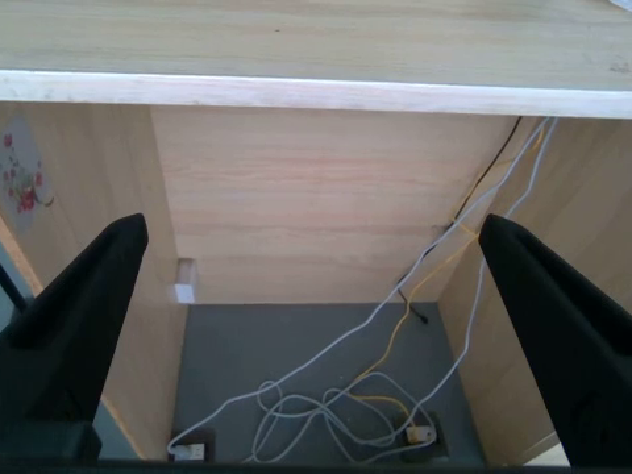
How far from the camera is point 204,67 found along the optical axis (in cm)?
24.3

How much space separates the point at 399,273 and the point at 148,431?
72.4 cm

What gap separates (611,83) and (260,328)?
1018 mm

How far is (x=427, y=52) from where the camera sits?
282 millimetres

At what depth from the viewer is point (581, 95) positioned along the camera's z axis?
0.899 feet

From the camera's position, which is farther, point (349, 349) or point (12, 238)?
point (349, 349)

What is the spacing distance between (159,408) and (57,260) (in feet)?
1.902

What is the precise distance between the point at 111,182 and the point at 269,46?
1.248ft

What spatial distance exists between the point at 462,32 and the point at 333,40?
0.304ft

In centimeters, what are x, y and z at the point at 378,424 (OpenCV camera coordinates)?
(14.9, 45.7, 105.3)

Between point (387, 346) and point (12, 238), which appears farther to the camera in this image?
point (387, 346)

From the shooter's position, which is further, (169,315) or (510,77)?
(169,315)

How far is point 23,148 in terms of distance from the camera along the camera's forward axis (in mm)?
340

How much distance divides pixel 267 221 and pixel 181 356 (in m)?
0.428

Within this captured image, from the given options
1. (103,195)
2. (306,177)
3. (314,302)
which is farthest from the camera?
(314,302)

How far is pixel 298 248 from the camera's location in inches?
42.15

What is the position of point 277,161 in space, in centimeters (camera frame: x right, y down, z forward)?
(-8.1, -15.0, 87.0)

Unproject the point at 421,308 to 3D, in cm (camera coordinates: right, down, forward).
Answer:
(29.9, 20.8, 126.2)

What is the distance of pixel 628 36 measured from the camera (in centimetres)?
32.7

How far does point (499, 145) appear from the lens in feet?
2.958

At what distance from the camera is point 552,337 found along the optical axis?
102 millimetres

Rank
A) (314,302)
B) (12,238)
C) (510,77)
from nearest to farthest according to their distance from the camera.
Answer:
(510,77) < (12,238) < (314,302)

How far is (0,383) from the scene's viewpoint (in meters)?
0.068
